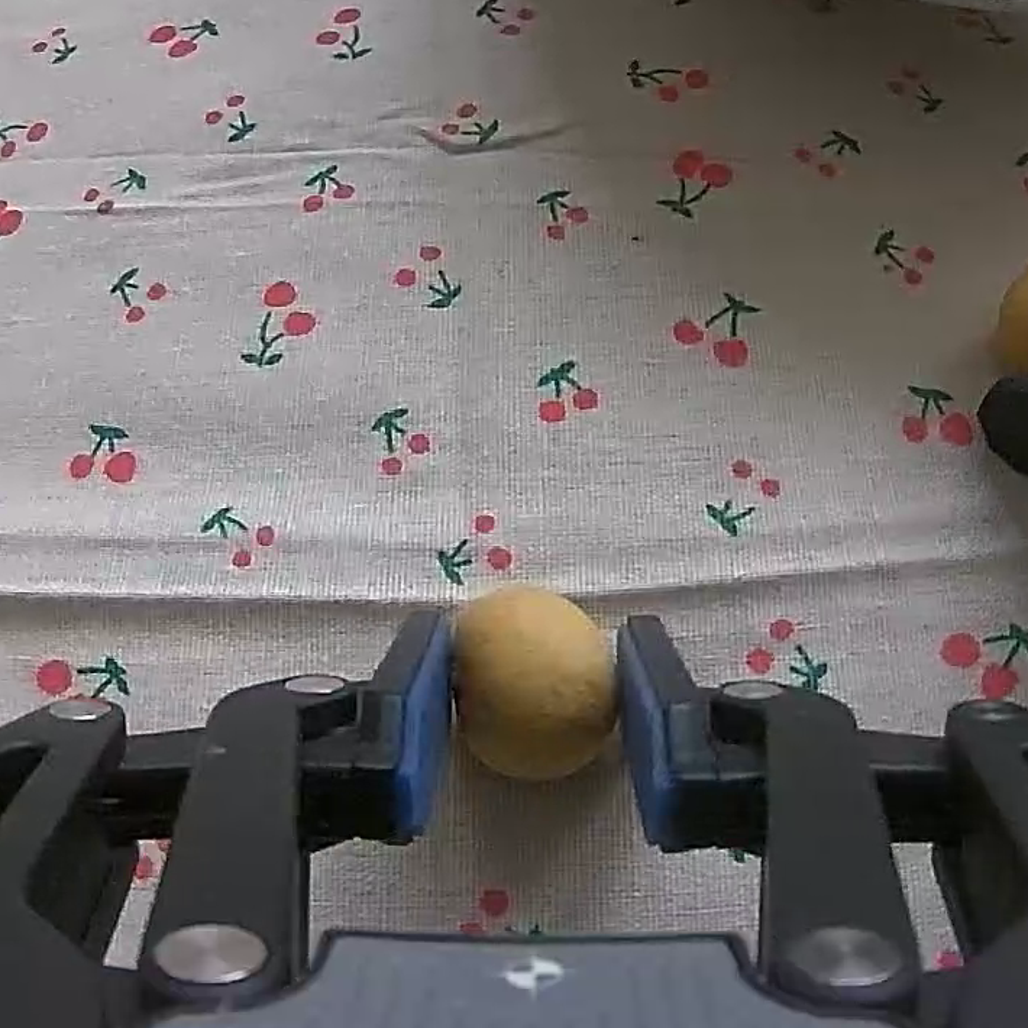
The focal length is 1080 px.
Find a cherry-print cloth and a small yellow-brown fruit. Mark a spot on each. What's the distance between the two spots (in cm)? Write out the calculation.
Cherry-print cloth: pixel (274, 155), depth ≈ 22.1 cm
Small yellow-brown fruit: pixel (536, 684), depth ≈ 14.0 cm
Gap across the image ≈ 10.5 cm
Depth gap = 22.1 − 14.0 = 8.1 cm
Distance = √(gap across the image² + depth gap²) = √(10.5² + 8.1²) = 13.3 cm
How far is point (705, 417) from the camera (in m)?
0.188
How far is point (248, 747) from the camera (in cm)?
8.9
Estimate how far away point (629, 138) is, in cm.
22.0
